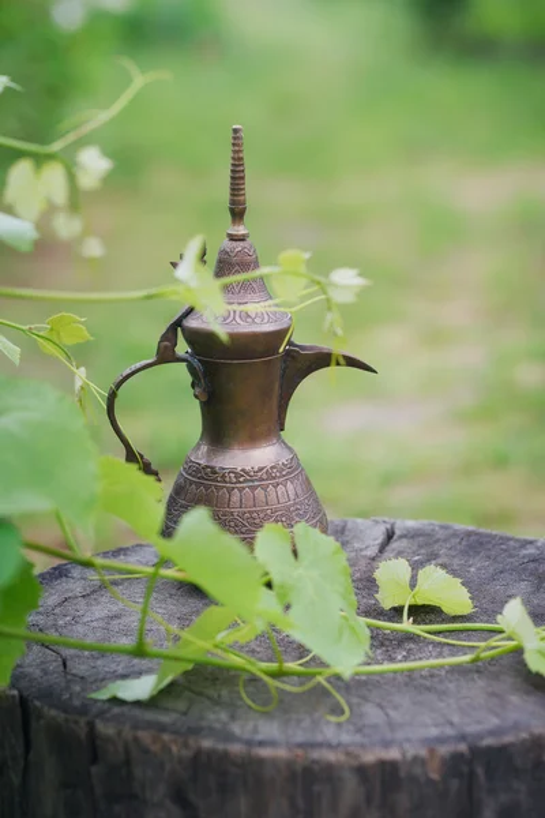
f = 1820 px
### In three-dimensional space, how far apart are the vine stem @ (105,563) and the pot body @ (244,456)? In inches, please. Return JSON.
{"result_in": 9}

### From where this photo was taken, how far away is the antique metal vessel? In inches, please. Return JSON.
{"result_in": 46}

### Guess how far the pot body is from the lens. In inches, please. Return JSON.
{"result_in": 47}

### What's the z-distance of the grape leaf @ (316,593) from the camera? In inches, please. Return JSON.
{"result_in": 39}

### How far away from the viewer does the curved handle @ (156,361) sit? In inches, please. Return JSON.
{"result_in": 46}

